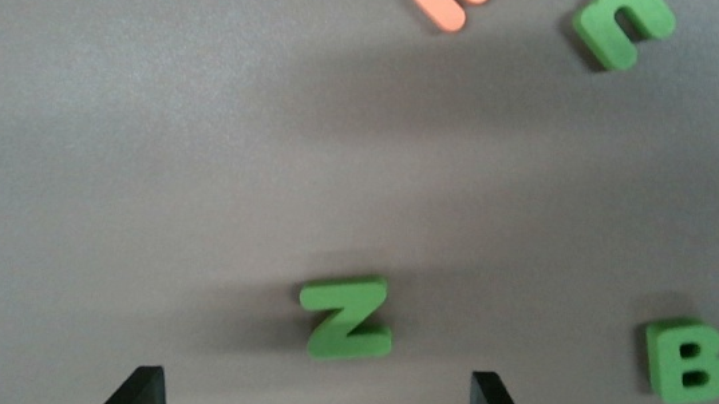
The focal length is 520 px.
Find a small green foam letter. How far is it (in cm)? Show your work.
Pixel: (690, 373)
Edges: (685, 319), (693, 401)
Span in the image = √((693 - 685)² + (401 - 319)²) = 82 px
Actual span ≈ 3.1 cm
Distance = focal length × actual span / span in the image = 520 × 3.1 / 82 = 19.7 cm
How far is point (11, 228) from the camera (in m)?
0.196
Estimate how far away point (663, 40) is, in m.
0.171
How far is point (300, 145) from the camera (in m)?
0.184
